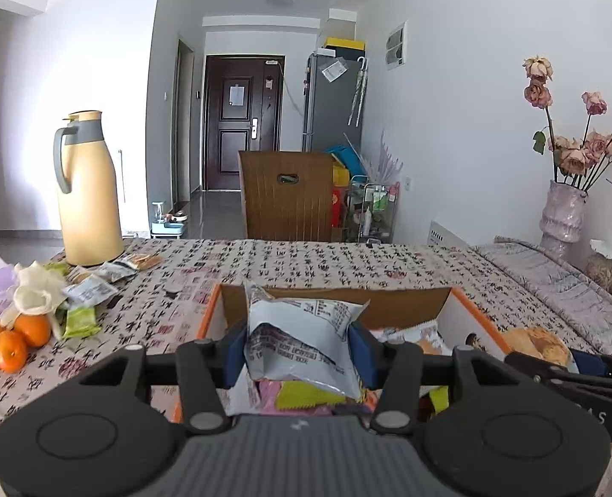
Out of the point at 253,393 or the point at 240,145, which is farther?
the point at 240,145

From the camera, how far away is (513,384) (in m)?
0.068

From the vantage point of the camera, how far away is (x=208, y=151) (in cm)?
447.1

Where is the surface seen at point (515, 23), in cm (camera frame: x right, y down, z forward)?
(83.1, -88.7, 80.9)

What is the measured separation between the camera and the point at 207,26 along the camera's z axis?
3.547m

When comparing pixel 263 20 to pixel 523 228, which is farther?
pixel 263 20

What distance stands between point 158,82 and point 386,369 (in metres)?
3.152

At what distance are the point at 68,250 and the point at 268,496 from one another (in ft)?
2.249

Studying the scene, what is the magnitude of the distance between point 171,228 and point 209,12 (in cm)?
314.7

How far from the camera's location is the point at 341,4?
284.3 centimetres

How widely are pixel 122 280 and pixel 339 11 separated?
12.744 ft

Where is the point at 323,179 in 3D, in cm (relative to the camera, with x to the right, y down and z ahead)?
(7.3, -28.5, 129.6)

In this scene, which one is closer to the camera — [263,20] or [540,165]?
[540,165]

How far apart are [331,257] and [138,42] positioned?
8.741 ft

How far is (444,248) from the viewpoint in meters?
0.788

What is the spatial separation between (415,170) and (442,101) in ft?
1.651

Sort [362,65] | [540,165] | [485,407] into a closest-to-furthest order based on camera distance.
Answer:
1. [485,407]
2. [540,165]
3. [362,65]

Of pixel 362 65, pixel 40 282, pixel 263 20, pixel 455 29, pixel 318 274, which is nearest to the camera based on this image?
pixel 40 282

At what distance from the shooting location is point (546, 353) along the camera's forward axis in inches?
6.53

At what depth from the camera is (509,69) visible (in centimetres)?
93.0

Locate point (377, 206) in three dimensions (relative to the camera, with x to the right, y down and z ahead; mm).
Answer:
(474, -276, 2060)

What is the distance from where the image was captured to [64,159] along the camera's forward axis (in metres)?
0.458

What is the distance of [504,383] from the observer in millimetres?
72
